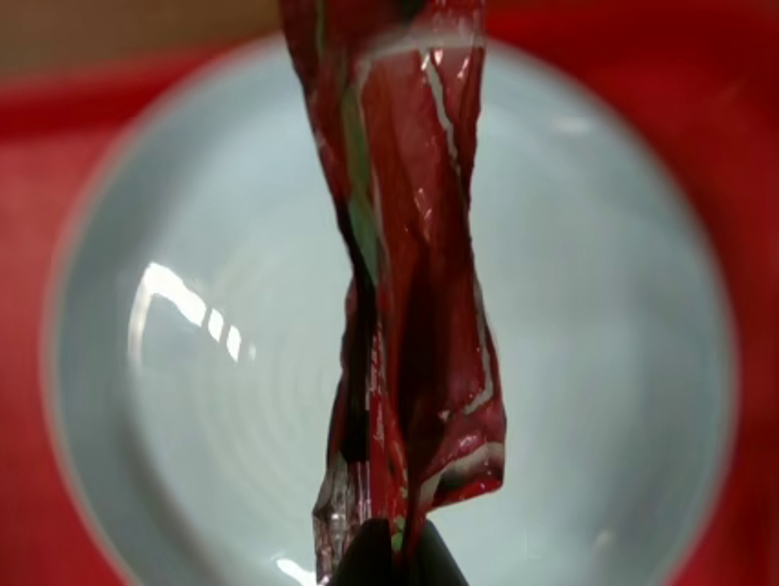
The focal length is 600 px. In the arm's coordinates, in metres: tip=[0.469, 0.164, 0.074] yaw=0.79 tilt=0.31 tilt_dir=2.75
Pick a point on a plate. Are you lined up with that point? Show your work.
Plate: pixel (192, 330)
Going straight down, the gripper lands at: (428, 417)
Error right in the picture ~ -0.066 m
Error up in the picture ~ 0.024 m
Picture right, in the arm's axes = (cos(yaw), sin(yaw)) = (cos(0.79), sin(0.79)) = (0.704, 0.710)
Picture up, in the arm's axes = (-sin(yaw), cos(yaw)) = (-0.710, 0.704)
Move = error right * picture right + error up * picture up = -0.066 * (0.704, 0.710) + 0.024 * (-0.710, 0.704) = (-0.064, -0.030) m
Goal = tip + move = (0.469, 0.164) + (-0.064, -0.030) = (0.405, 0.134) m
Length of the move = sqrt((-0.064)**2 + (-0.030)**2) = 0.071 m
Lined up (within 0.02 m)? 0.071 >= 0.02, so no
